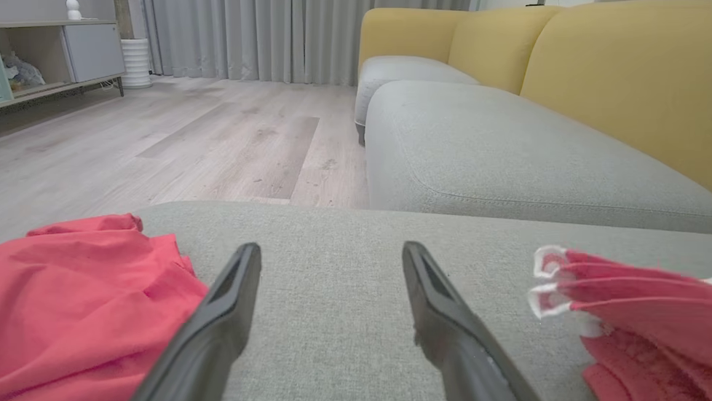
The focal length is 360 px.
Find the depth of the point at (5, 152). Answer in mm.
1434 mm
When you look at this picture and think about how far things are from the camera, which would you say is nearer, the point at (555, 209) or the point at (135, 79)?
the point at (555, 209)
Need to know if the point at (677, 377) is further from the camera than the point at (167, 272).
no
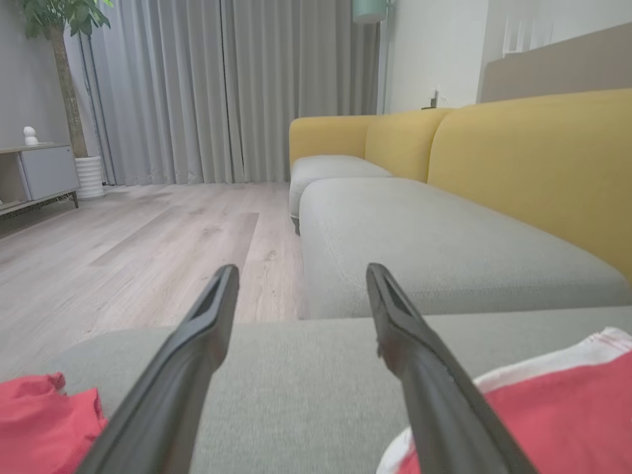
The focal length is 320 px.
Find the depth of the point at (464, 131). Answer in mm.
1266 mm
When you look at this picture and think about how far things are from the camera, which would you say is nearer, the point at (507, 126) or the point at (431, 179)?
the point at (507, 126)
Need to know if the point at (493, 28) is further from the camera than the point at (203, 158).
no
